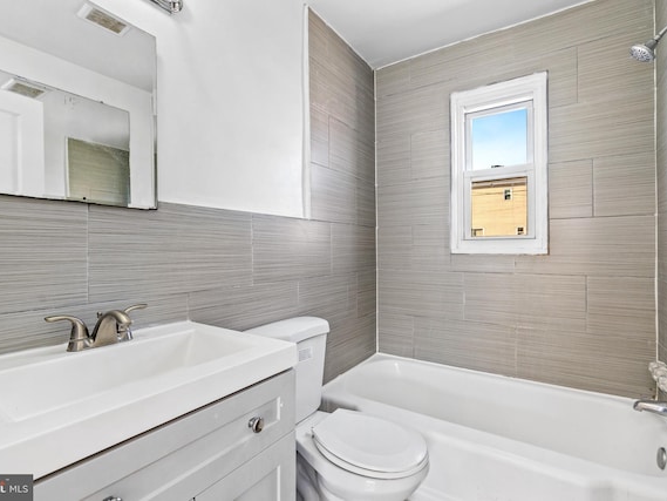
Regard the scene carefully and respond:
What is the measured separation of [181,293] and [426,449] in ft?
3.63

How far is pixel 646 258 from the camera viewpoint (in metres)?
1.88

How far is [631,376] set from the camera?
193cm

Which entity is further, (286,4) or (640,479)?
(286,4)

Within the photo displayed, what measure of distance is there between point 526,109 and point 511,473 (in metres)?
2.02

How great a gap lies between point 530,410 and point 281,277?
63.2 inches

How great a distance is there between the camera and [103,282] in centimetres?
113

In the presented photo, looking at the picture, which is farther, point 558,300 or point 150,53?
point 558,300

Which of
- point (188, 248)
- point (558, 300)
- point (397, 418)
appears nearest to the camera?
point (188, 248)

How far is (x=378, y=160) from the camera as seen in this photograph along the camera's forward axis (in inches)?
106

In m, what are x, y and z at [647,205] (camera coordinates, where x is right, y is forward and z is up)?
(1.64, 1.87, 0.23)

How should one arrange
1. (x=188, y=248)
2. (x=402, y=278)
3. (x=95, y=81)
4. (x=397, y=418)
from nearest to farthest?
(x=95, y=81) < (x=188, y=248) < (x=397, y=418) < (x=402, y=278)

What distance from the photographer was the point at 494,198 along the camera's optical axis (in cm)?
234

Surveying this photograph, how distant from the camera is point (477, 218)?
238cm

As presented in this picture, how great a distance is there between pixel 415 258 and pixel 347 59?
1.46m

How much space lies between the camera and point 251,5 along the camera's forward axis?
170cm

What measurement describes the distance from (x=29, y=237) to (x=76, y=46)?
24.4 inches

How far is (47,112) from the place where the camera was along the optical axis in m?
1.02

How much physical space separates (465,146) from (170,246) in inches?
78.3

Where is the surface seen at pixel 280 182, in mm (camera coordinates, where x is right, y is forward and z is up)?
(-279, 1850, 358)

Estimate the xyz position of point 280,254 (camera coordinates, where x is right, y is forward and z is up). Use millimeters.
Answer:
(-275, 1826, -19)

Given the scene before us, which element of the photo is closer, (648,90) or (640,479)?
(640,479)

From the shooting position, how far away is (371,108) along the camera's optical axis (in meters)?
2.65
